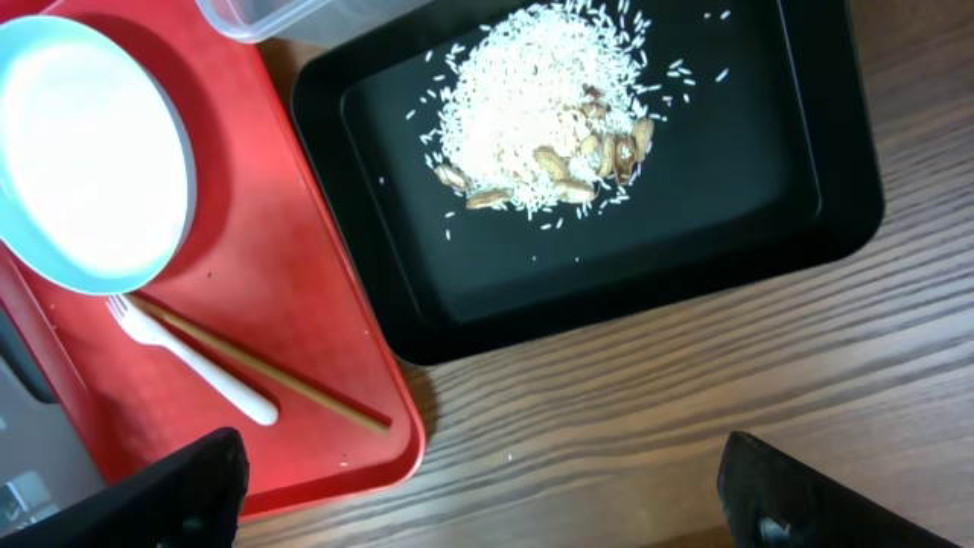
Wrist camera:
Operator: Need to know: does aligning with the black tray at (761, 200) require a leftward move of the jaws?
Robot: no
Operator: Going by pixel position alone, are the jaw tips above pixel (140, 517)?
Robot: Yes.
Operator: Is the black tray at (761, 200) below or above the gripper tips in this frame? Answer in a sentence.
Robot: The black tray at (761, 200) appears above the gripper tips in the frame.
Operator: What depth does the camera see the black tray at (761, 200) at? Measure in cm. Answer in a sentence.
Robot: The black tray at (761, 200) appears at a camera distance of 27.4 cm.
